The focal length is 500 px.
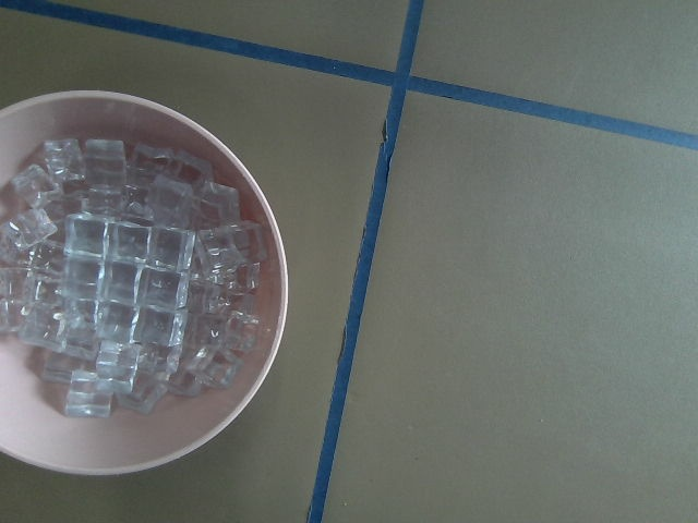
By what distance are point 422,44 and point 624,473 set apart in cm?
35.1

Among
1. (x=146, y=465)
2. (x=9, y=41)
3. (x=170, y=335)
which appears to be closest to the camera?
(x=146, y=465)

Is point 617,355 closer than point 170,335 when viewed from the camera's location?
No

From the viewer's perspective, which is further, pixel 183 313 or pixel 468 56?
pixel 468 56

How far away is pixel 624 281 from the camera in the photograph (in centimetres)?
37.0

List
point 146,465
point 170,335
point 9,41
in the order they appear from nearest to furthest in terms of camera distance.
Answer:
point 146,465 < point 170,335 < point 9,41

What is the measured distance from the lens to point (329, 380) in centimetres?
36.7

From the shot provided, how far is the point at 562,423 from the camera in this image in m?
0.38

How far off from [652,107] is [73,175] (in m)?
0.39

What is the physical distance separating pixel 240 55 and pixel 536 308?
0.28 meters

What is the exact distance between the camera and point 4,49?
0.34m

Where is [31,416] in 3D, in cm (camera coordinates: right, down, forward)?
(-18.6, 9.1, 29.2)

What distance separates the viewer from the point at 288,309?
0.36m

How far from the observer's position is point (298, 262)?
1.183 feet

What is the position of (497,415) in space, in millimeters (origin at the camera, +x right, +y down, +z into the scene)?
(109, 115, 373)

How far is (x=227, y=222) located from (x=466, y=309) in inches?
7.08

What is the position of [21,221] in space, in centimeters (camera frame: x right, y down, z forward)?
(-20.0, -2.3, 30.5)

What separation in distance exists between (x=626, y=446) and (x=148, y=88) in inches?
17.11

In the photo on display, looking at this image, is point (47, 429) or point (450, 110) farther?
point (450, 110)

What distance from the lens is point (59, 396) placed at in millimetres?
310

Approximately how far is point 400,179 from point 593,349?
190 millimetres

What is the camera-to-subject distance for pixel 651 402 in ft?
1.24

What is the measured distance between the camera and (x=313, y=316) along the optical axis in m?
0.36
